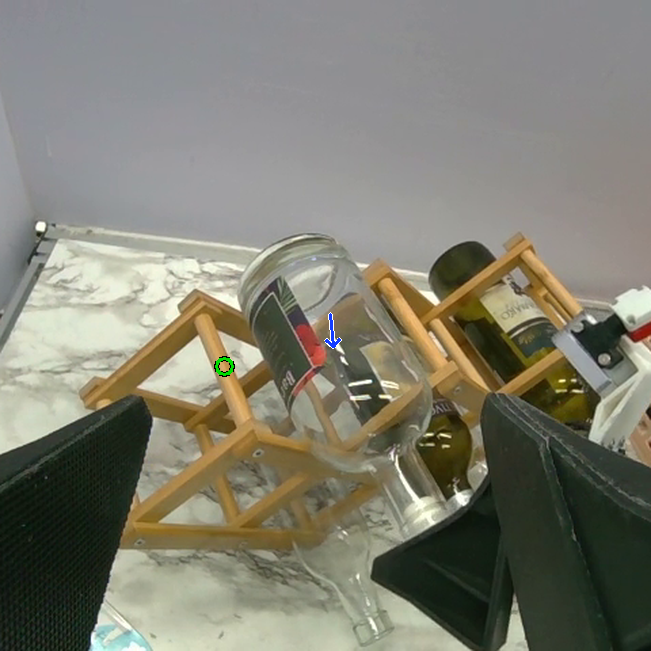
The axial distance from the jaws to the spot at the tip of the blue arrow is 15 centimeters.
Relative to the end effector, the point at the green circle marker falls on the left.
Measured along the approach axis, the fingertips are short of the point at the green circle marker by 15 centimeters.
